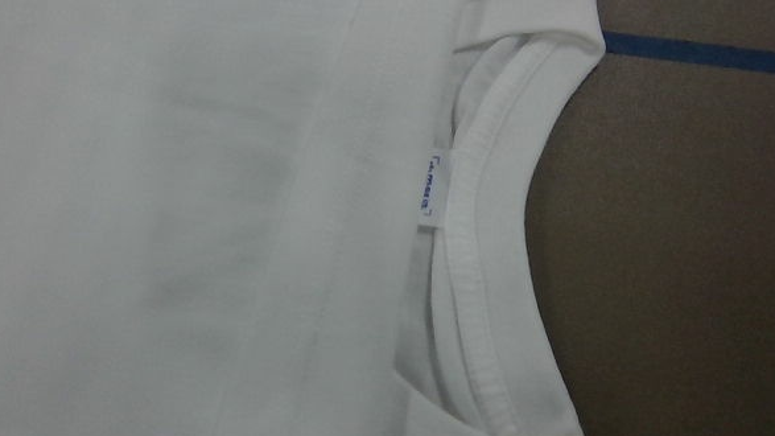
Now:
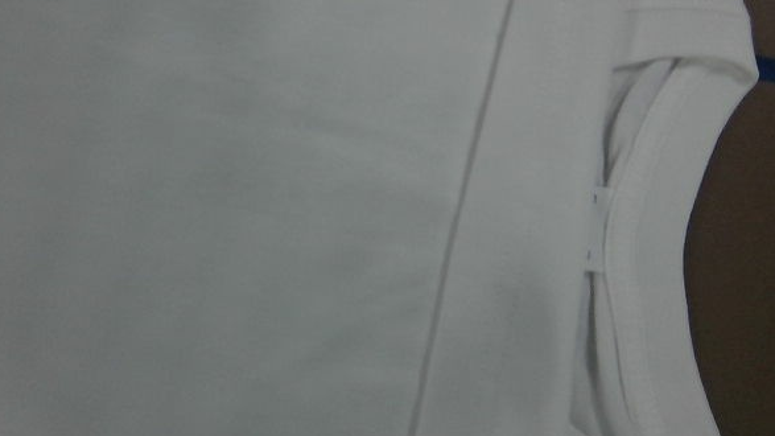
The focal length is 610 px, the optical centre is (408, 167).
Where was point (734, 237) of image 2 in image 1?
[586, 195]
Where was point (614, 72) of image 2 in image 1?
[462, 50]
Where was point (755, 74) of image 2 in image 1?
[602, 44]
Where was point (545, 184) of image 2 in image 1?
[386, 146]
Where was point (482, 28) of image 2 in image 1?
[337, 18]
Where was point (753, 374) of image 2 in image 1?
[609, 333]
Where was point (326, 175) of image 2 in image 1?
[179, 141]
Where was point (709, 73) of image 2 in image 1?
[558, 47]
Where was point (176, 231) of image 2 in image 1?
[39, 190]
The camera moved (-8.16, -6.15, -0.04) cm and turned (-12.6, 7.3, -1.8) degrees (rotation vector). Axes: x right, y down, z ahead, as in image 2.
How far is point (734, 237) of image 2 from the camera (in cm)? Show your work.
In image 1: (586, 195)
Lens distortion: small
With the camera's turn undone = (586, 195) rotated by (12.6, -7.3, 1.8) degrees = (507, 65)
Parallax in x = 507 - 734 = -227 px
Pixels from centre = 507 - 408 = 99 px
Depth = (focal length · move right - pixels from centre · move ahead) / parallax = (610 · (-8.16) - 99 · (-0.04)) / (-227) = (-4977.6 - (-3.96)) / (-227) = -4973.64 / (-227) = 21.9 cm
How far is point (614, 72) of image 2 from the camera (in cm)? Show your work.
In image 1: (462, 50)
Lens distortion: small
With the camera's turn undone = (462, 50) rotated by (12.6, -7.3, 1.8) degrees = (391, -96)
Parallax in x = 391 - 614 = -223 px
Pixels from centre = 391 - 408 = -17 px
Depth = (focal length · move right - pixels from centre · move ahead) / parallax = (610 · (-8.16) - (-17) · (-0.04)) / (-223) = (-4977.6 - 0.68) / (-223) = -4978.28 / (-223) = 22.3 cm
